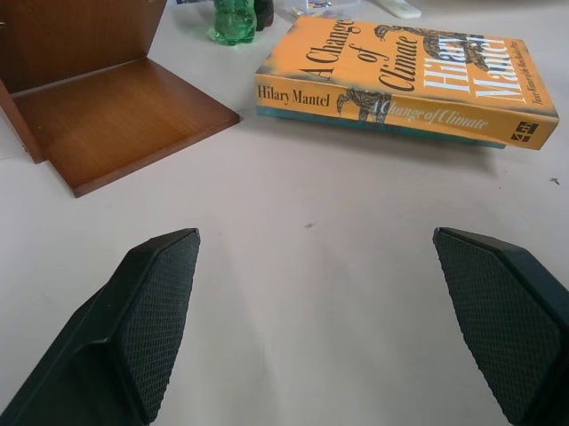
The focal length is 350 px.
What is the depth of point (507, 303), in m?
0.070
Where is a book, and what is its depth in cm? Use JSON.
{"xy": [445, 84], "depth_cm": 28.0}
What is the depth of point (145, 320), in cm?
6.7
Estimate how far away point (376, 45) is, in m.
0.334
